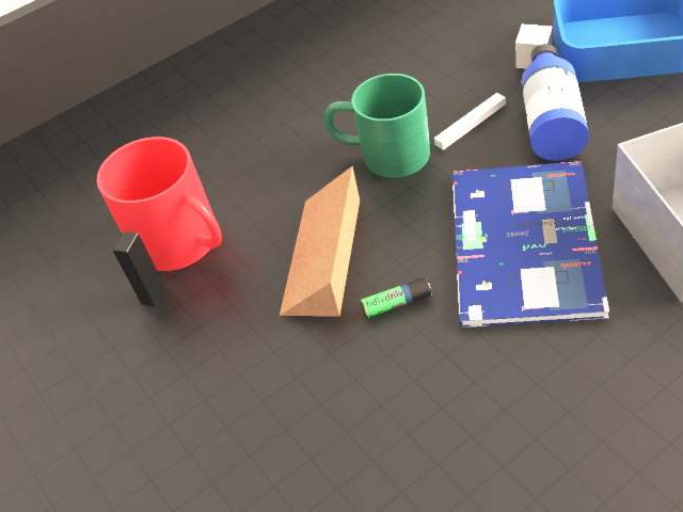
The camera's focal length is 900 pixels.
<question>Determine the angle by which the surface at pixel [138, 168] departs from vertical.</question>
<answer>About 0°.</answer>
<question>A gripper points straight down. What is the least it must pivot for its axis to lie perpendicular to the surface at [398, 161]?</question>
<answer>About 88°.</answer>
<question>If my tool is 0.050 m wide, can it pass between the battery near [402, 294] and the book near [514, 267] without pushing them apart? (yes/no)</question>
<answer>No.</answer>
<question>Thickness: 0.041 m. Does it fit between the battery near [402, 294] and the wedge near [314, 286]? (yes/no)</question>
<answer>No.</answer>
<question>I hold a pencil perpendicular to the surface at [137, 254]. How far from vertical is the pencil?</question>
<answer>About 90°.</answer>
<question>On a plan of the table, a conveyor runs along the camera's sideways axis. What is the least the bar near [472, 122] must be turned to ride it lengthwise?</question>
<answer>About 40°.</answer>
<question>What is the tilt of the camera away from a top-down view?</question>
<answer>About 42°.</answer>
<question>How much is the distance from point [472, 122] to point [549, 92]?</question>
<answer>About 0.098 m.</answer>
